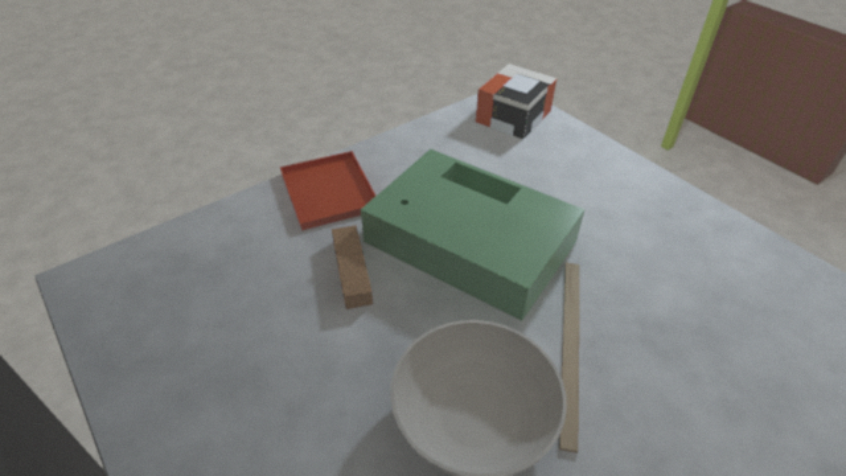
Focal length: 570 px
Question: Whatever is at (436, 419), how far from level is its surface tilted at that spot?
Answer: 6 degrees

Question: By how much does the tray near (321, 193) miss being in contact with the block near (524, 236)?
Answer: 0.018 metres

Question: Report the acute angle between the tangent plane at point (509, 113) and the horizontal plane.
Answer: 90 degrees

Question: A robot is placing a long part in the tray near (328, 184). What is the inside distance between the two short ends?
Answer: 0.119 metres

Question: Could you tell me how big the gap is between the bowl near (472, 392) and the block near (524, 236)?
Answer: 0.049 metres

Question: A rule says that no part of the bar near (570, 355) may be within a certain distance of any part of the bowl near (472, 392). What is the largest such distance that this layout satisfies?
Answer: 0.021 metres

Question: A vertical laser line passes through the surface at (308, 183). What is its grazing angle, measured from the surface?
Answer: 90 degrees

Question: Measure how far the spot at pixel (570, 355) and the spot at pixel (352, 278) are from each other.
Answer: 0.240 metres

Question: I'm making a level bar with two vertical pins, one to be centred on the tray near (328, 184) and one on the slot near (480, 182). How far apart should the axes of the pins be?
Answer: 0.199 metres

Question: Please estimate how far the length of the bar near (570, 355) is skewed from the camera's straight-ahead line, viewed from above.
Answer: 11 degrees

